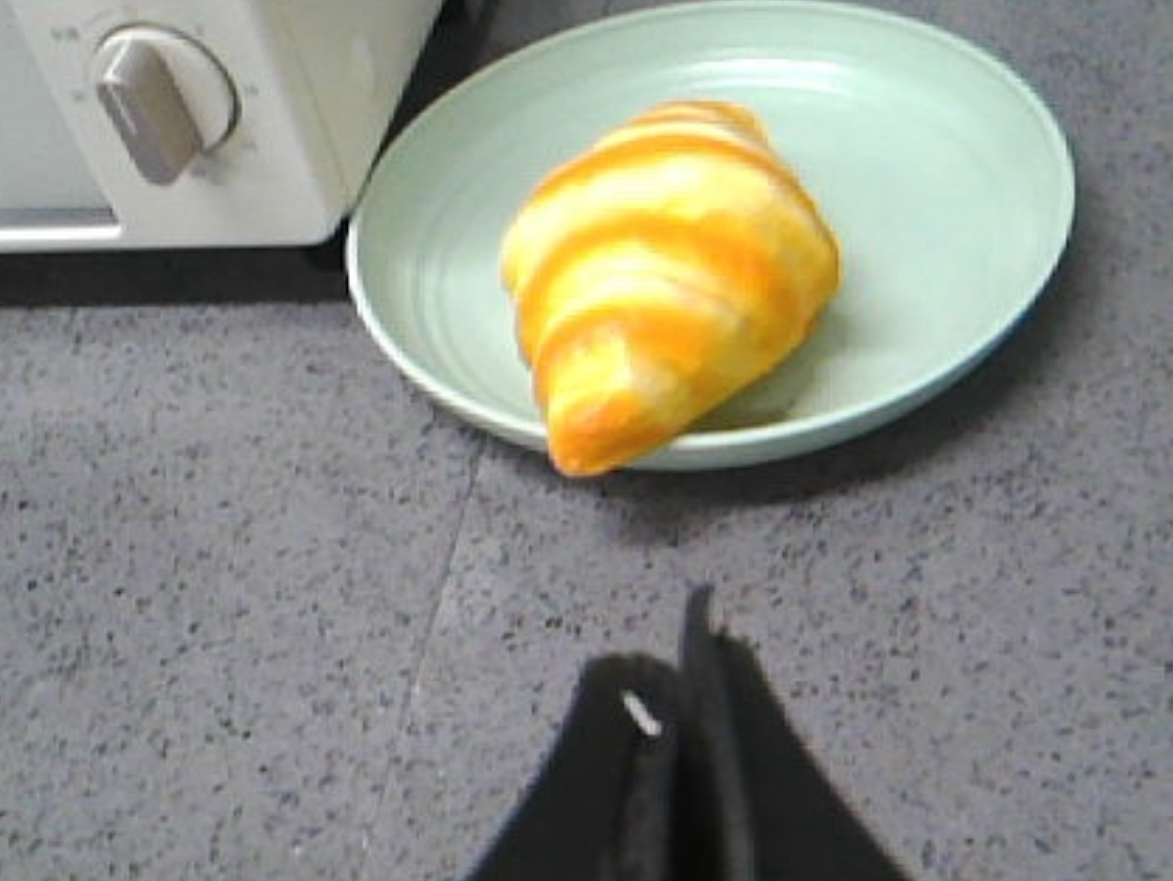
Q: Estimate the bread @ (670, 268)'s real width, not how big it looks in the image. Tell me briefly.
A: 8 cm
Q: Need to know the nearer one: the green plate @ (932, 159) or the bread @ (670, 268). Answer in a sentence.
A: The bread sits closer.
